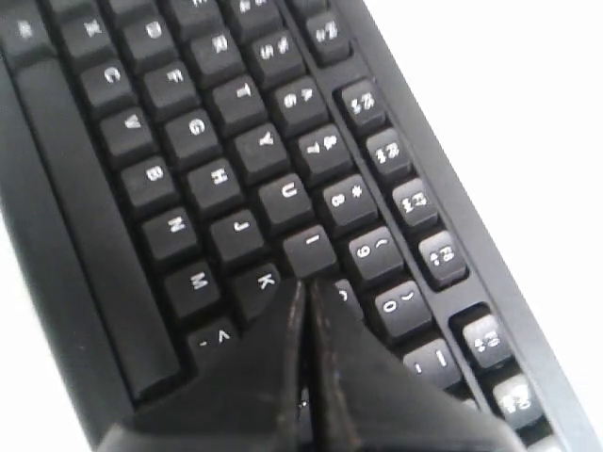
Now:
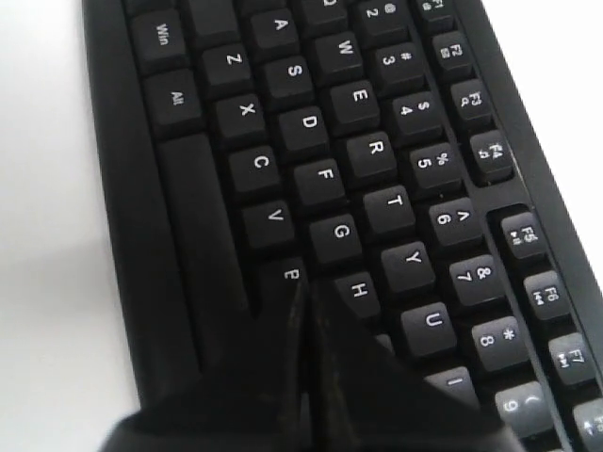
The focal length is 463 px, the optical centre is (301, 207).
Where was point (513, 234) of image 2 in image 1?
[354, 104]
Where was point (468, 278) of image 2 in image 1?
[317, 149]
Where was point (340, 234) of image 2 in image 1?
[196, 130]
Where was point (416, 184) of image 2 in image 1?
[262, 75]
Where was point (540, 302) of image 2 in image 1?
[383, 159]
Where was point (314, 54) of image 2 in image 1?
out of view
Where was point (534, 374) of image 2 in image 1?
[386, 222]
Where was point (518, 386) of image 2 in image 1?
[369, 233]
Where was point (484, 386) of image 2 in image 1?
[342, 240]
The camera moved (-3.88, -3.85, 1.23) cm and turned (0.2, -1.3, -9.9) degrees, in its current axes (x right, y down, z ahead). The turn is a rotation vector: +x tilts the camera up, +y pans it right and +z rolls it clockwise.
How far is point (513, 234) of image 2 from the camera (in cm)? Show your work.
In image 1: (354, 104)
Lens distortion: small
With the camera's turn undone = (354, 104) rotated by (-0.2, 1.3, 9.9) degrees = (381, 117)
Parallax in x = 381 - 513 = -132 px
Pixels from centre = 381 - 301 = 80 px
Depth = (focal length * move right - pixels from centre * move ahead) / parallax = (463 * (-3.88) - 80 * 1.23) / (-132) = (-1796.44 - 98.4) / (-132) = -1894.84 / (-132) = 14.4 cm
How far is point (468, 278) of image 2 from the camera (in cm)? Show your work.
In image 1: (317, 149)
Lens distortion: small
With the camera's turn undone = (317, 149) rotated by (-0.2, 1.3, 9.9) degrees = (337, 155)
Parallax in x = 337 - 468 = -131 px
Pixels from centre = 337 - 301 = 36 px
Depth = (focal length * move right - pixels from centre * move ahead) / parallax = (463 * (-3.88) - 36 * 1.23) / (-131) = (-1796.44 - 44.28) / (-131) = -1840.72 / (-131) = 14.1 cm
